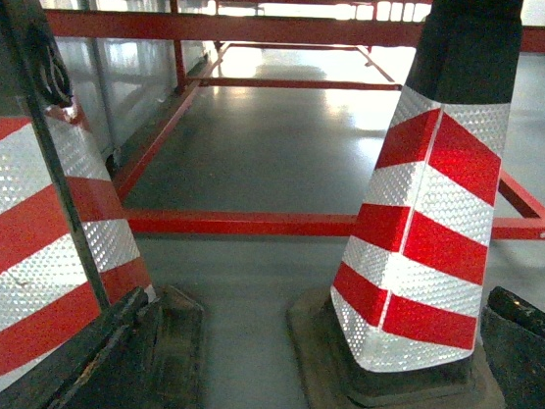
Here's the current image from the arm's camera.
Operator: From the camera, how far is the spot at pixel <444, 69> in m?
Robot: Close to 0.456 meters.
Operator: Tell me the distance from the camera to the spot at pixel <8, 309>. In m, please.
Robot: Estimated at 0.454 meters.
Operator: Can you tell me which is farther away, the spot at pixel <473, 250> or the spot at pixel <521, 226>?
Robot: The spot at pixel <521, 226> lies farther out.
